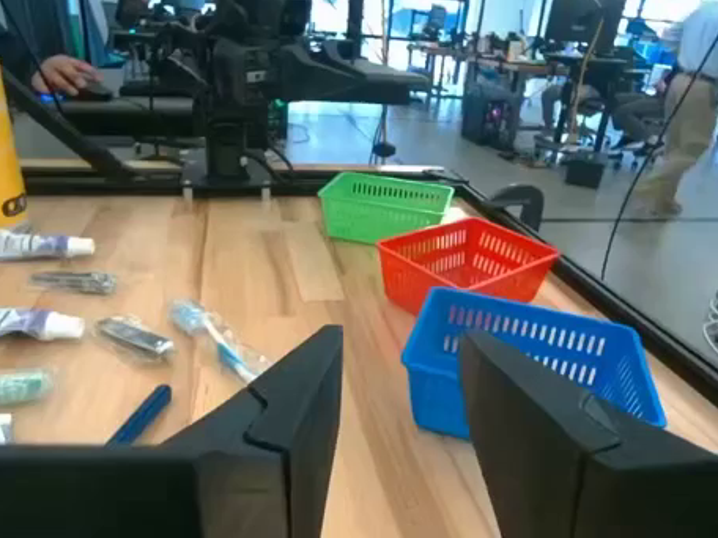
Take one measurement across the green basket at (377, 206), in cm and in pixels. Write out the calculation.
True size ≈ 13.9 cm
Edge pixels: (324, 203), (441, 218)
Apparent size = √((441 - 324)² + (218 - 203)²) = 118 px
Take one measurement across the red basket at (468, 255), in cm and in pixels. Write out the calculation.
True size ≈ 17.3 cm
Edge pixels: (383, 273), (558, 253)
Apparent size = √((558 - 383)² + (273 - 253)²) = 176 px
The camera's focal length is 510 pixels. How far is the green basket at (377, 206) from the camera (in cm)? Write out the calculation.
Distance = focal length × true size / apparent size = 510 × 13.9 / 118 = 60.1 cm
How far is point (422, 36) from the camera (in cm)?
446.6
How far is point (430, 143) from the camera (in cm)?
468.0
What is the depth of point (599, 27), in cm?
391.8
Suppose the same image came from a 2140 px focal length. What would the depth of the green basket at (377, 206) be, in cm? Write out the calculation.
Distance = focal length × true size / apparent size = 2140 × 13.9 / 118 = 252.1 cm
